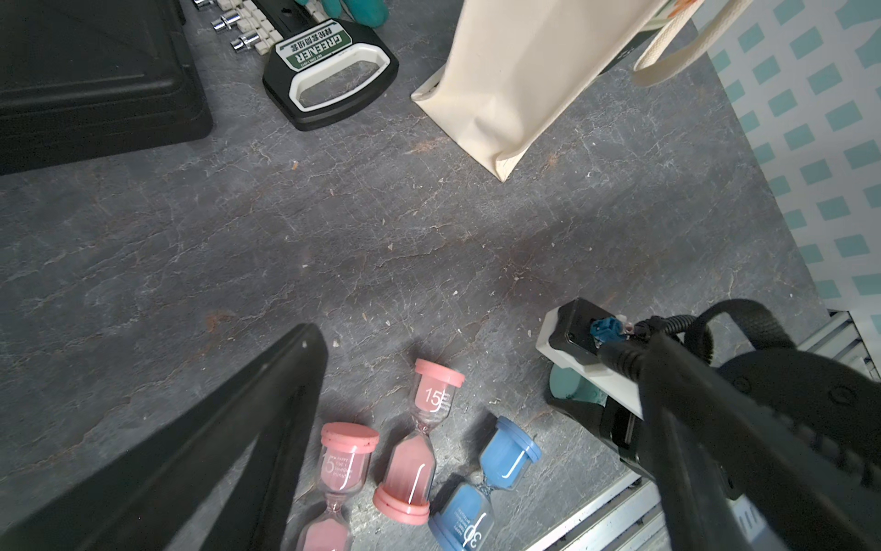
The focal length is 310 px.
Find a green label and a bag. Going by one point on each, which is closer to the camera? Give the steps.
Green label: at (322, 41), depth: about 30.4 cm
Bag: at (530, 52), depth: about 24.4 cm
Comparison: 24.4 < 30.4
Closer: bag
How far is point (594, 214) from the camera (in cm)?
38.8
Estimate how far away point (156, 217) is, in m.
0.26
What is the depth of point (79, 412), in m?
0.20
